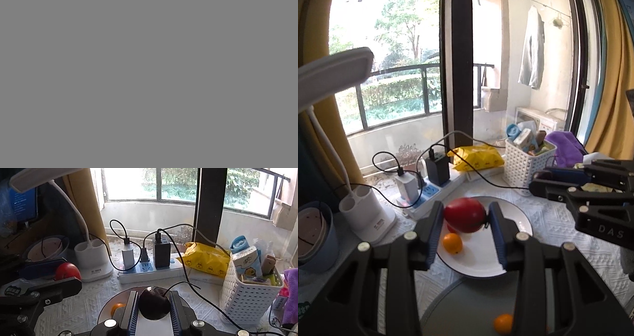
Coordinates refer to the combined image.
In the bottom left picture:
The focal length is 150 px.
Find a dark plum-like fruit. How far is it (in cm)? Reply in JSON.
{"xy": [154, 303], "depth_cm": 10.8}
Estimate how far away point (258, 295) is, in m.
0.200
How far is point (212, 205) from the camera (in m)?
0.347
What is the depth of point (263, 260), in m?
0.204
